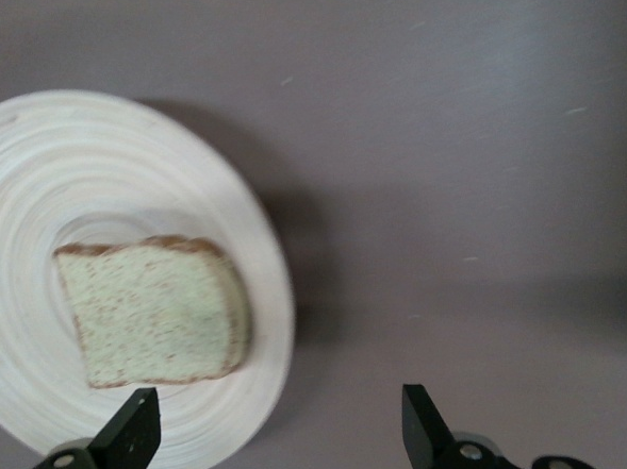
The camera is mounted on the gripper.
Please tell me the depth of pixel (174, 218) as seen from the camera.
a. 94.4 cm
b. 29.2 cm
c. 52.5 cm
b.
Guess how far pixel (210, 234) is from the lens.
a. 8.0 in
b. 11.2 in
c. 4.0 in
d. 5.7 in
b.
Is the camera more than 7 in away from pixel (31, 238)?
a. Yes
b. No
a.
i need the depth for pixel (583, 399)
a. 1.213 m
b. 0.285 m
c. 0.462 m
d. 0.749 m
b.
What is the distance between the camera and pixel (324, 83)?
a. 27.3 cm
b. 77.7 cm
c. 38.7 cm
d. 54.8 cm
a.
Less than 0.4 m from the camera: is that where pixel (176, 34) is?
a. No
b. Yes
b.
